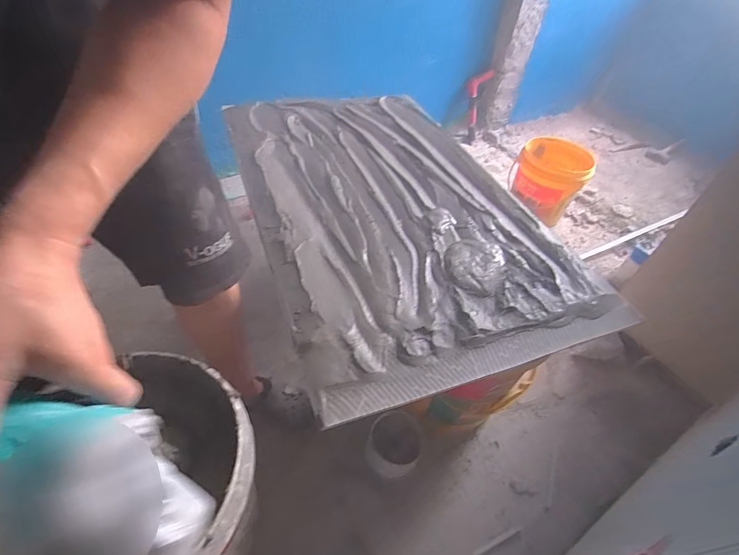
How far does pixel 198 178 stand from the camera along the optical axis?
1.745 ft

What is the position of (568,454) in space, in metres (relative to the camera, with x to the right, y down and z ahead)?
(0.442, 0.393, 0.873)

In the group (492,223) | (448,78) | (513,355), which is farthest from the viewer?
(448,78)

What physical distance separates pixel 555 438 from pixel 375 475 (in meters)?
0.432

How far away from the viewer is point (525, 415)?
935 mm

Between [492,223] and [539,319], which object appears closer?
[539,319]

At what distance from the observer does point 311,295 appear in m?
0.641

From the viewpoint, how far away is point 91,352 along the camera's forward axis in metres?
0.253

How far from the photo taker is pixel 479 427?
88.0 cm

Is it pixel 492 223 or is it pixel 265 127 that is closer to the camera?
pixel 492 223

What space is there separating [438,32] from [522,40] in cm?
33.5

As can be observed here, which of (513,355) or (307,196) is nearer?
(513,355)

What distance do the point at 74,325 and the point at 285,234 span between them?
50.7 cm

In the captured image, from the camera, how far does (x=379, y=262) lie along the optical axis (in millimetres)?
716

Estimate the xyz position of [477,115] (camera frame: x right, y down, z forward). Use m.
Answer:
(0.479, -0.716, 1.737)

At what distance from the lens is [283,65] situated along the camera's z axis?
1.717 metres

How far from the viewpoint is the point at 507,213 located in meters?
0.878

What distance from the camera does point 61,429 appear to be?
0.230 meters

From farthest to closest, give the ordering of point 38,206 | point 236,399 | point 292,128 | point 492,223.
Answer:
point 292,128
point 492,223
point 236,399
point 38,206

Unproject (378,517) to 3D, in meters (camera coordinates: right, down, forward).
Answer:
(0.016, 0.450, 0.736)

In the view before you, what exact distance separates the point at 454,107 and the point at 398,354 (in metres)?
1.476

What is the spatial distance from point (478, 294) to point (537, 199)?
0.827m

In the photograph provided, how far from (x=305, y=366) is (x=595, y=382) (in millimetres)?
812
